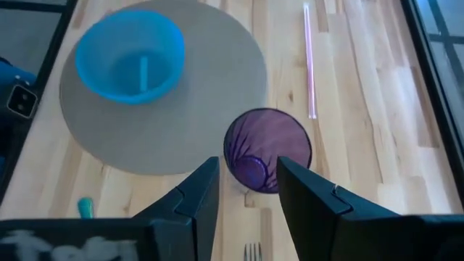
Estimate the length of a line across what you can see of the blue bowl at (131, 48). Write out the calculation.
Actual size ≈ 16.8 cm
Edges: (75, 57), (184, 57)
Apparent size = 184 - 75 = 109 px
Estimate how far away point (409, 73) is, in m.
0.474
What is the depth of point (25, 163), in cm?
36.9
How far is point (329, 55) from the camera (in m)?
0.479
